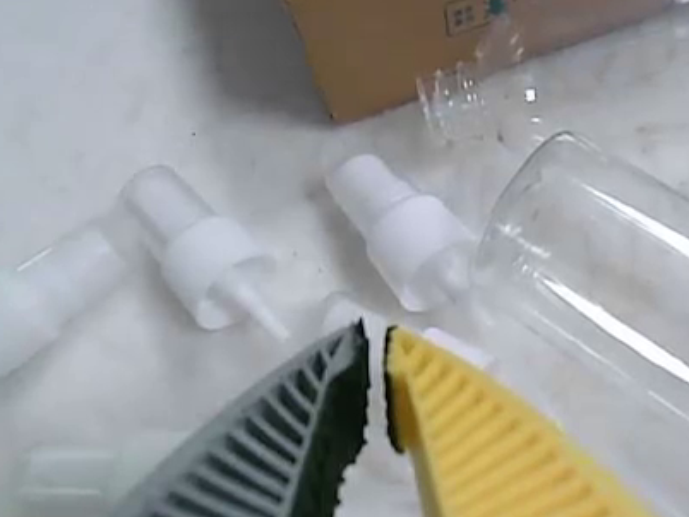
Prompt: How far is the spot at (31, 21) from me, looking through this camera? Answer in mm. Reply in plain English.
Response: It's about 211 millimetres away.

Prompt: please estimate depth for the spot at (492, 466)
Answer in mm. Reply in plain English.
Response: Somewhere near 101 millimetres.

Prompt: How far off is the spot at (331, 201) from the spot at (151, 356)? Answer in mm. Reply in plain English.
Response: Best guess: 53 millimetres.

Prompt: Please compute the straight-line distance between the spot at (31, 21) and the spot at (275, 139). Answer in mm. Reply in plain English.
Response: Around 77 millimetres, point to point.

